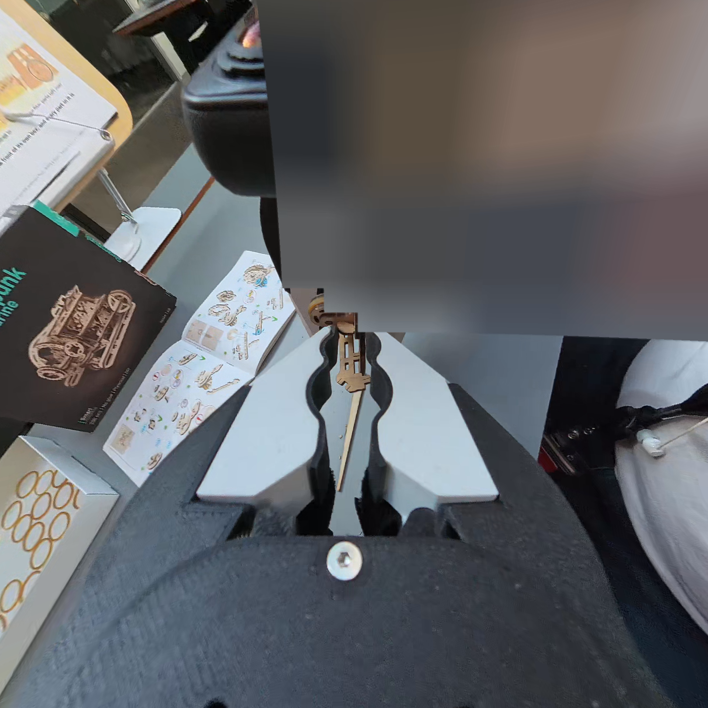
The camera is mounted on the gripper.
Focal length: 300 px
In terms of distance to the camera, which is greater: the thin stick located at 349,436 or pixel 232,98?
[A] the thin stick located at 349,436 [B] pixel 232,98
A

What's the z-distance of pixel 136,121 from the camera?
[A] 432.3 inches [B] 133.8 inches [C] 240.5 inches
B

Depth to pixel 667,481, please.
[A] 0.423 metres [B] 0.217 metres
B

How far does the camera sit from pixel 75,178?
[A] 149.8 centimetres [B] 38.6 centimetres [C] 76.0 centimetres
B

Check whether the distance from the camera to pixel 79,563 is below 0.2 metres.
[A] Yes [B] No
B

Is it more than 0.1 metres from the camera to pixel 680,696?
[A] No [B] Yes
B

